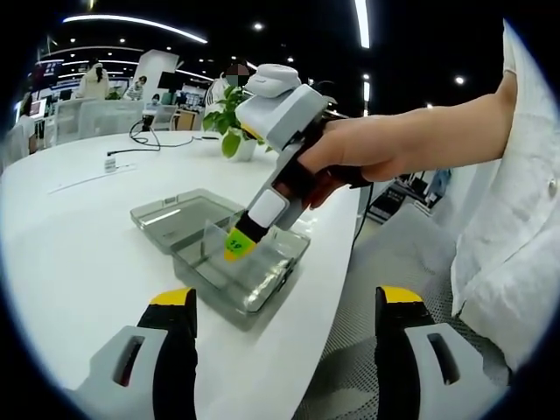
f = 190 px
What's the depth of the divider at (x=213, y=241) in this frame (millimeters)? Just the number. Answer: 213
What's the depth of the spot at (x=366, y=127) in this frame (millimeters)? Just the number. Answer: 124
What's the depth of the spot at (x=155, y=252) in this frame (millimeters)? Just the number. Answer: 205
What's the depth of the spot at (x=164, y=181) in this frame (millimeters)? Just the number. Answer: 383
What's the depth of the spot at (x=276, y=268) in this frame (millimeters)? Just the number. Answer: 265
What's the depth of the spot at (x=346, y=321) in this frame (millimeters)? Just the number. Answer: 209
